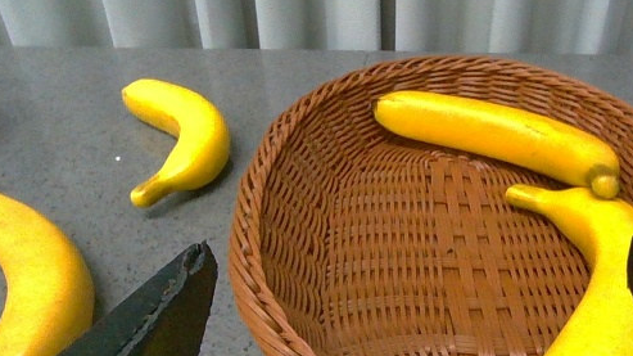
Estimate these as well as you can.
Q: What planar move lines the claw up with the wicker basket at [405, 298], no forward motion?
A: Right: 14 mm / down: 143 mm.
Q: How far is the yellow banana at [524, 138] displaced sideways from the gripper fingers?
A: Right: 101 mm.
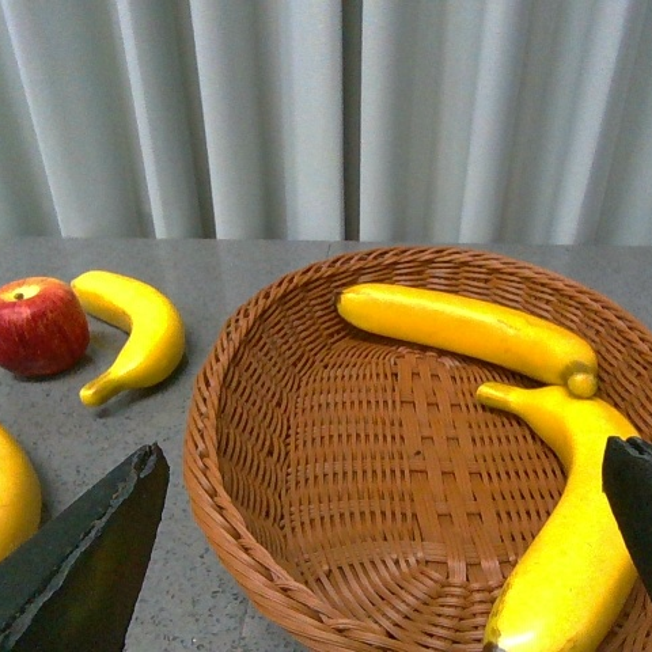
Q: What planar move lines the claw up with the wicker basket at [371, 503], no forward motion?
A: Right: 15 mm / down: 142 mm.
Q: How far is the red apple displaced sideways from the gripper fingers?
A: Left: 206 mm.
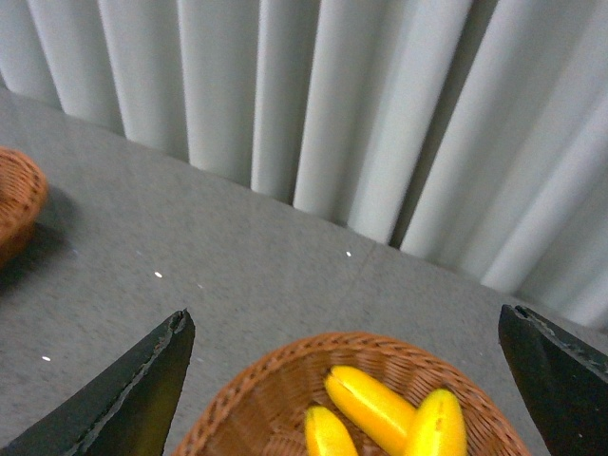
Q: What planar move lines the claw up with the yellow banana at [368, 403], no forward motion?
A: Right: 43 mm / down: 202 mm.
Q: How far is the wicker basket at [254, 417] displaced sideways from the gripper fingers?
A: Left: 49 mm.
